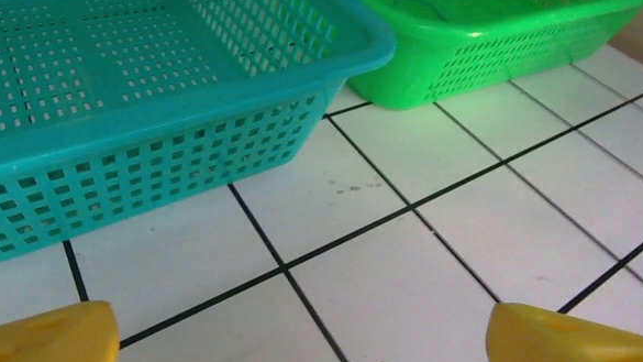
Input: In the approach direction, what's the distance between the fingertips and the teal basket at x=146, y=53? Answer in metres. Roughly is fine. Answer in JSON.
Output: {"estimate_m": 0.29}
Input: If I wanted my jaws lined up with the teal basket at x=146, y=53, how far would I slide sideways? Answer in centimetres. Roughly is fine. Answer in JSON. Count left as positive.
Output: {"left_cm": 13}
